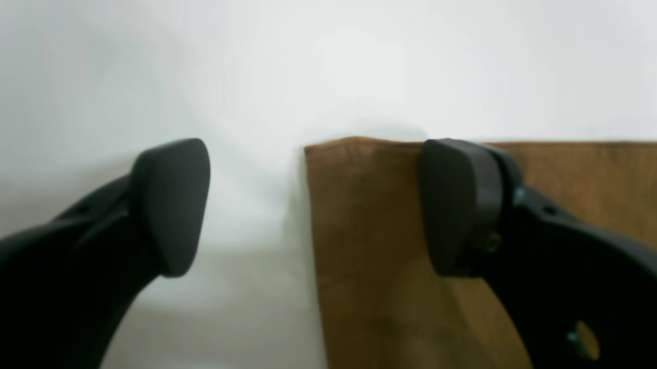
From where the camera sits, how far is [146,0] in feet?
0.464

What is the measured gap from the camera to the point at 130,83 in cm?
14.3

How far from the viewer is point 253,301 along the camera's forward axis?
13.3cm

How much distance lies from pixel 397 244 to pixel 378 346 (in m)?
0.040

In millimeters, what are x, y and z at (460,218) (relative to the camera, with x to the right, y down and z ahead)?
(31, 8, 76)

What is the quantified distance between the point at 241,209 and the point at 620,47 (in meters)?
0.147

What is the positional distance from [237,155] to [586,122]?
12.8 centimetres

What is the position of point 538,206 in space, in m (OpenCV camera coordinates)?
(0.045, 0.005, 0.070)

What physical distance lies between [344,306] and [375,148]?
6.2 centimetres

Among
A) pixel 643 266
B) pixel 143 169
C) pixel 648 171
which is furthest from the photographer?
pixel 648 171

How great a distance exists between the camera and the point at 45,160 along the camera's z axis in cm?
15.1

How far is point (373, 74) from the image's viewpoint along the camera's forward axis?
123 mm

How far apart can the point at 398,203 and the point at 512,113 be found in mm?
51

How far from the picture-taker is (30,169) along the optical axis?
0.152m

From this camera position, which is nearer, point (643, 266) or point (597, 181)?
point (643, 266)

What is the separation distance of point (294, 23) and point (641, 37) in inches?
4.74

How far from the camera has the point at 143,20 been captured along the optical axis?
14.2cm

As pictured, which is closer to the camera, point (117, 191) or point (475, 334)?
point (117, 191)

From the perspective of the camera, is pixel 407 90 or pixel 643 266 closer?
pixel 643 266

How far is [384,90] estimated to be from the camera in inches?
4.81

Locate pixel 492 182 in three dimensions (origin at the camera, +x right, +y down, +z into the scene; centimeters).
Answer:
(3.6, 0.0, 7.1)

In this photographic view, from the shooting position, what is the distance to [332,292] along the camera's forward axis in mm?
127

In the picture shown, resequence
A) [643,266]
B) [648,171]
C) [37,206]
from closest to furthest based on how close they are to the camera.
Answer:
[643,266] → [648,171] → [37,206]
